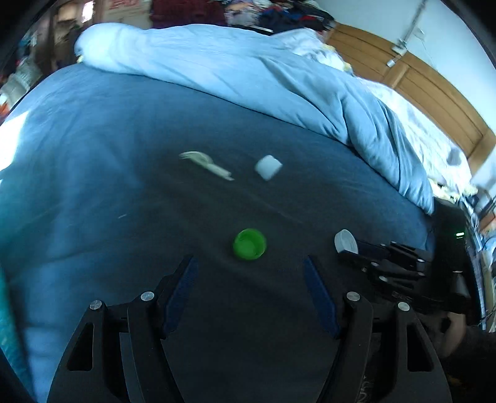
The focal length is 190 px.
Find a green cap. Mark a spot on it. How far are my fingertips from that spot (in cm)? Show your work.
Where the fingertips would meet: pixel (247, 259), depth ~ 13.1 cm
Green cap: pixel (250, 243), depth ~ 15.6 cm
Forward = object depth - fingertip depth = 15.6 - 13.1 = 2.5 cm
Right of the fingertips ~ 0.2 cm
Down from the fingertips ~ -0.6 cm
Total distance = sqrt(forward**2 + right**2 + down**2) = sqrt(2.5**2 + 0.2**2 + (-0.6)**2) = 2.6 cm
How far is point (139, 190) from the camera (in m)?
0.16
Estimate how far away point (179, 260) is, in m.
0.14
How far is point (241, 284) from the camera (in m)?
0.14
